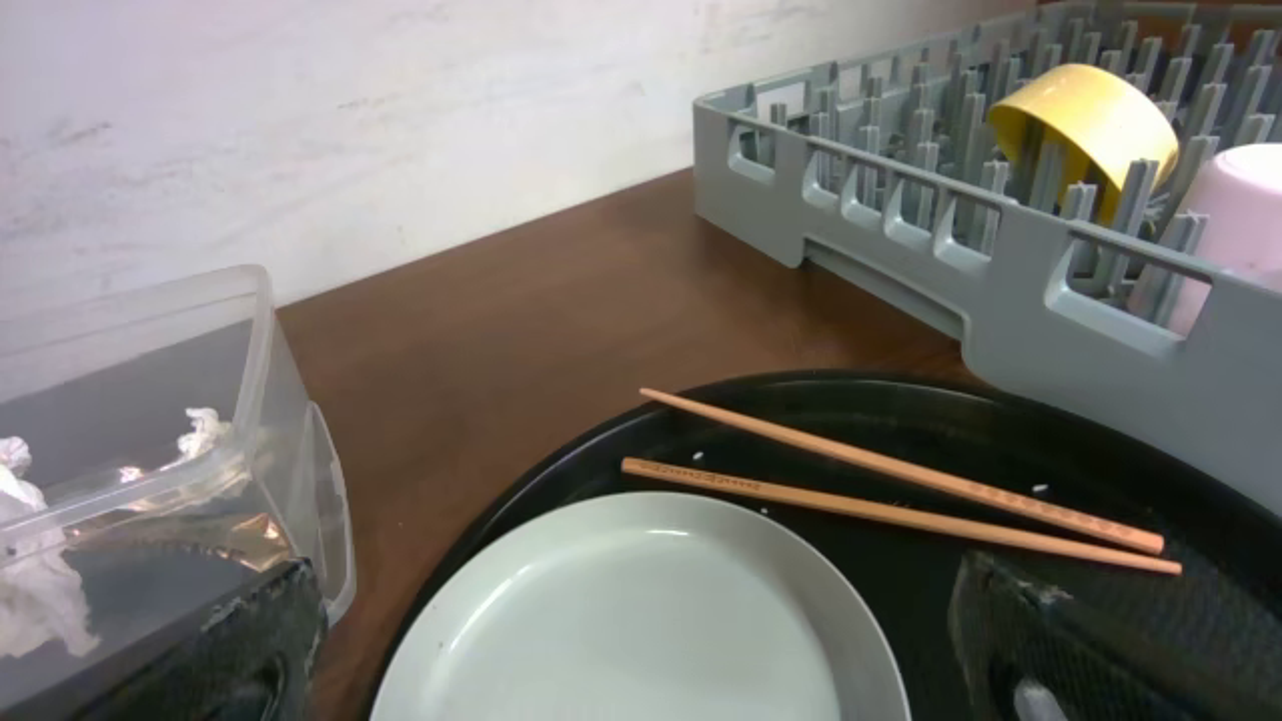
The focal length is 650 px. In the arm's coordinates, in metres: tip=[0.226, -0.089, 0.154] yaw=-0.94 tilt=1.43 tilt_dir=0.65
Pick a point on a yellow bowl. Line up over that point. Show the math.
Yellow bowl: pixel (1082, 109)
Spot straight below the gripper: below the picture
Gap right in the picture ≈ 0.266 m
Gap up in the picture ≈ 0.354 m
Picture right, in the arm's axes = (cos(yaw), sin(yaw)) = (cos(-0.94), sin(-0.94)) = (0.590, -0.808)
Picture up, in the arm's axes = (-sin(yaw), cos(yaw)) = (0.808, 0.590)
Move = gap right * picture right + gap up * picture up = 0.266 * (0.590, -0.808) + 0.354 * (0.808, 0.590) = (0.443, -0.006) m
New position = tip + move = (0.226, -0.089) + (0.443, -0.006) = (0.669, -0.095) m
Distance to move = sqrt(0.443^2 + (-0.006)^2) = 0.443 m
Lined up to begin with (within 0.02 m)? 0.443 >= 0.02, so no
